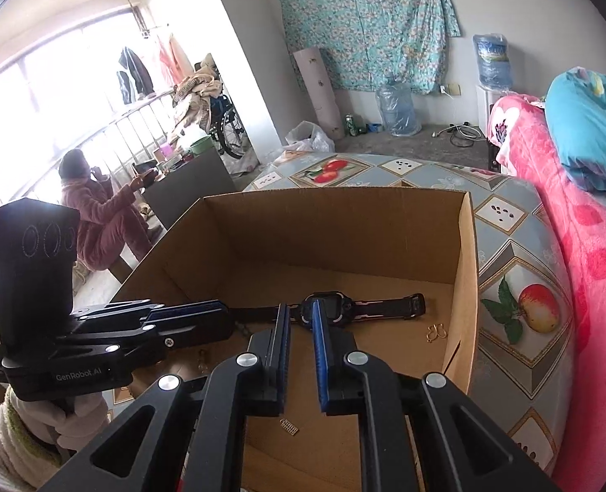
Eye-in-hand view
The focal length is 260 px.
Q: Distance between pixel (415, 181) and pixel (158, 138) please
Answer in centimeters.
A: ~272.4 cm
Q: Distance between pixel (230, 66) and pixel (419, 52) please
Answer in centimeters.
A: ~136.9 cm
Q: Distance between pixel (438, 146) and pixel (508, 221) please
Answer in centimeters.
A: ~148.2 cm
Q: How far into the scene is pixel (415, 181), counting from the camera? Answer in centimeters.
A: ~37.8 cm
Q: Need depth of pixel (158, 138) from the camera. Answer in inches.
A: ~87.6 in
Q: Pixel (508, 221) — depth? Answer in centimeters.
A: ~25.2 cm
